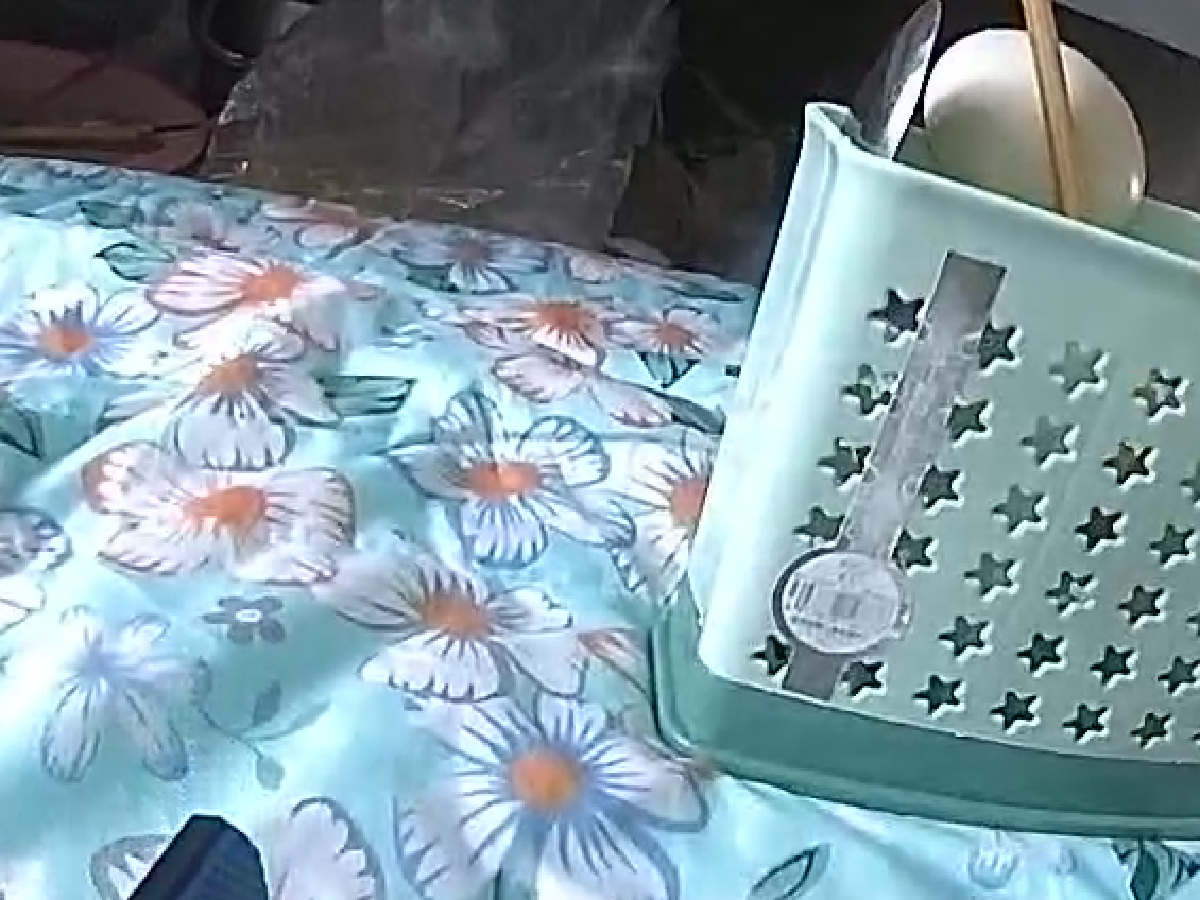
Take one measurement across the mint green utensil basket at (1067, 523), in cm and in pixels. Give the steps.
Physical size ≈ 15.5 cm
Opposite edges: (990, 823), (1167, 207)
Size in the image = √((1167 - 990)² + (823 - 207)²) = 641 px
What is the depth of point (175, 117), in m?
0.694
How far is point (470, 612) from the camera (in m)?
0.307
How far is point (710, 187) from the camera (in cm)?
86.4
